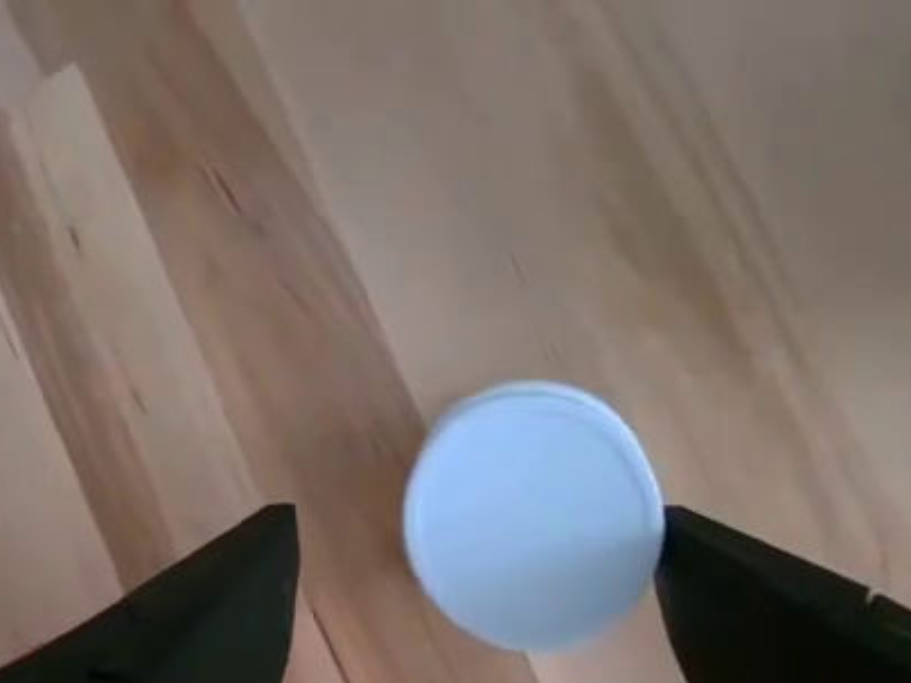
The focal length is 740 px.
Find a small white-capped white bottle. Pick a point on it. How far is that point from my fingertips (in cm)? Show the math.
Where the fingertips would meet: at (485, 532), depth ≈ 10.9 cm
Small white-capped white bottle: at (533, 515), depth ≈ 9.6 cm
Forward = object depth − fingertip depth = 9.6 − 10.9 = -1.3 cm
Right of the fingertips ≈ 0.5 cm
Down from the fingertips ≈ -0.4 cm
Straight-line distance = √(forward² + right² + down²) = √((-1.3)² + 0.5² + (-0.4)²) = 1.4 cm
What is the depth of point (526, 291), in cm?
17.0
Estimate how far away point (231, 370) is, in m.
0.181
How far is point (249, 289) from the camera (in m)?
0.180
